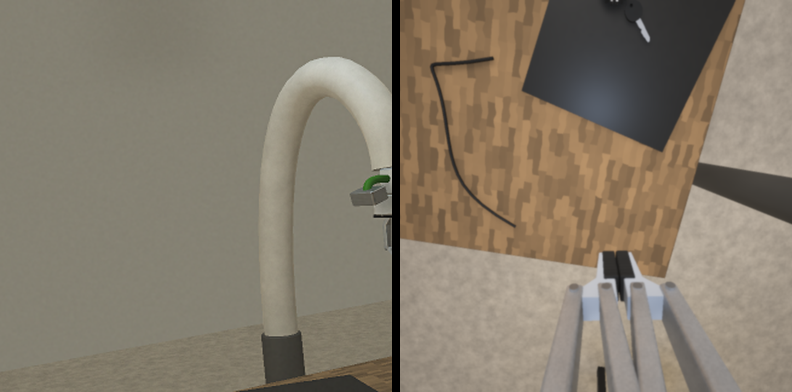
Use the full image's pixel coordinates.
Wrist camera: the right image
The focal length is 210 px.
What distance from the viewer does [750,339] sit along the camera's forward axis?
143.9 cm

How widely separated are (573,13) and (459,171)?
0.847 ft

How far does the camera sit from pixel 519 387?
4.949ft

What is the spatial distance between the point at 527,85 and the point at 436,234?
0.266m

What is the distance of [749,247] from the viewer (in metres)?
1.272

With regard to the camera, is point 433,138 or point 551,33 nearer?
point 551,33

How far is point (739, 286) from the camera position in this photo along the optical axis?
133.6 centimetres

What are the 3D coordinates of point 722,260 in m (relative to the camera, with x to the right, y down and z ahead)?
(0.772, 0.393, 1.289)

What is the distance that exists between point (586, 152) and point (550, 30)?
15.7cm

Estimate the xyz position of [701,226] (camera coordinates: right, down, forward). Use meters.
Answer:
(0.617, 0.181, 1.234)

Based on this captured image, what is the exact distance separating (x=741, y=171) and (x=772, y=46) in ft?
3.029

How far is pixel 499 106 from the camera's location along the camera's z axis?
0.281 meters

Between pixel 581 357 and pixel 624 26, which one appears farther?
pixel 581 357

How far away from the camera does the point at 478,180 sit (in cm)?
30.4

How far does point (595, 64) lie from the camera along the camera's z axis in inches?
10.63

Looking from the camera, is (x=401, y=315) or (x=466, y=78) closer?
(x=466, y=78)

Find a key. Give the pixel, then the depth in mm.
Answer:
(636,17), 256 mm

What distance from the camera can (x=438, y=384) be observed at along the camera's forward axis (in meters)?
1.491
